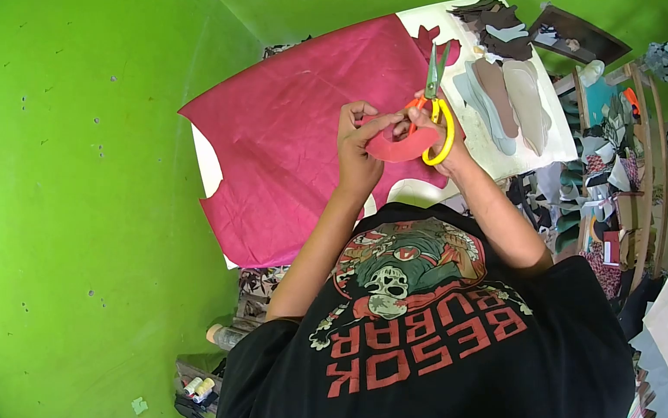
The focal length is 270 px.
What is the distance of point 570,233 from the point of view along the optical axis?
93.3 centimetres

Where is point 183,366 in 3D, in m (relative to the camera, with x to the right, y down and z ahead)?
(-0.706, 0.735, 0.936)

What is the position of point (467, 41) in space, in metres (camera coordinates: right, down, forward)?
(0.403, -0.510, 0.618)

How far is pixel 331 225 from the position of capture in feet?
1.334

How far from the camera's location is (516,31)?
518mm

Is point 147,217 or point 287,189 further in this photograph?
point 147,217

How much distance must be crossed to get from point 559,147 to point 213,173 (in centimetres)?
108.6

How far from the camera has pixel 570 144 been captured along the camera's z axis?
0.560 m

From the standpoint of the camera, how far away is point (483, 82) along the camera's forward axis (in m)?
0.616

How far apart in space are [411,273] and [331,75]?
0.627m

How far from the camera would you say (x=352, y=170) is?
383mm

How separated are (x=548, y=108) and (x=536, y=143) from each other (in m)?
0.130

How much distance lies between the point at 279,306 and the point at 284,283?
0.129 feet

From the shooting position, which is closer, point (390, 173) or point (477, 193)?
point (477, 193)

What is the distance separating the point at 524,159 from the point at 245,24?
147.2cm

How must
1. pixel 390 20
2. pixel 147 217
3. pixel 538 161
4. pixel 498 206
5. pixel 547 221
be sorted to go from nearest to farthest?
pixel 498 206, pixel 538 161, pixel 390 20, pixel 147 217, pixel 547 221

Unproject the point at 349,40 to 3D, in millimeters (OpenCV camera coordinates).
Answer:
(41, -514, 696)

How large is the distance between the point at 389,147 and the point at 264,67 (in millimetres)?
605

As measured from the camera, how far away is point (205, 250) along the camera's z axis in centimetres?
123.8

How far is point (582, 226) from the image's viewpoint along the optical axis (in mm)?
682

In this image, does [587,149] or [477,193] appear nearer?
[477,193]

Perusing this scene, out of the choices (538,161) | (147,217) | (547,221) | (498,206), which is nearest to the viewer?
(498,206)

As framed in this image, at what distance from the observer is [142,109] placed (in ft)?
2.383
